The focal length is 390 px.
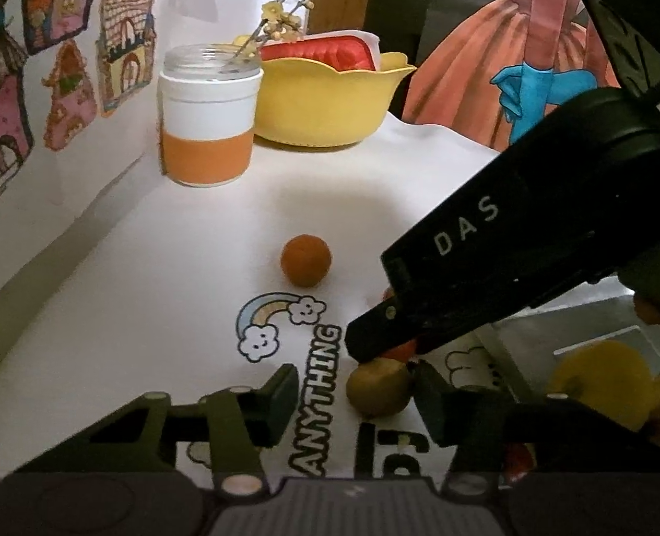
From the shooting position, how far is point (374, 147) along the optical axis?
424 mm

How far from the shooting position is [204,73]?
0.831 feet

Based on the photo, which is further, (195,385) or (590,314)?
(590,314)

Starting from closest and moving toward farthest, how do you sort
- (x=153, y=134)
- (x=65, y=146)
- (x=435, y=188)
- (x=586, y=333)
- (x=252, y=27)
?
(x=65, y=146)
(x=586, y=333)
(x=153, y=134)
(x=435, y=188)
(x=252, y=27)

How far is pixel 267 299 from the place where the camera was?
21.7 cm

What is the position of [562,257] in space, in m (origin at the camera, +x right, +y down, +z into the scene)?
(0.067, -0.003, 0.097)

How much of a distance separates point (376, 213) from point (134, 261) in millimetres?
188

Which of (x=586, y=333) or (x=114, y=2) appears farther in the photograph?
(x=586, y=333)

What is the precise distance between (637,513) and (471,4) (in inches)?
31.22

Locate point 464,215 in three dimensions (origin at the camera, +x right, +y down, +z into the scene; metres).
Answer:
(0.034, -0.013, 0.093)

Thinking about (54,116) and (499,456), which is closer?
(499,456)

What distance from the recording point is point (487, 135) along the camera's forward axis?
744 mm

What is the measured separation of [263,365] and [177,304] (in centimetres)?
6.4

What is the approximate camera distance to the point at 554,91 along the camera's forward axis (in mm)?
656

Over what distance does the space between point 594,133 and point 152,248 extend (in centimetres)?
24.5

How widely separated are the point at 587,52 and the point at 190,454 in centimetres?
91.2

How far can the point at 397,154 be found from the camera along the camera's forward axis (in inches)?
16.52

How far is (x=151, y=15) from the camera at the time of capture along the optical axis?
219mm

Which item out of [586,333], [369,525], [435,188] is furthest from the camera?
[435,188]

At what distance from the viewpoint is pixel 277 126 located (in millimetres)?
354

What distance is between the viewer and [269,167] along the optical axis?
350 millimetres

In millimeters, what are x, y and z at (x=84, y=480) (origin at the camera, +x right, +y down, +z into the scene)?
(-46, 38, 52)

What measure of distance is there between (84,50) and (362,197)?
0.245 m
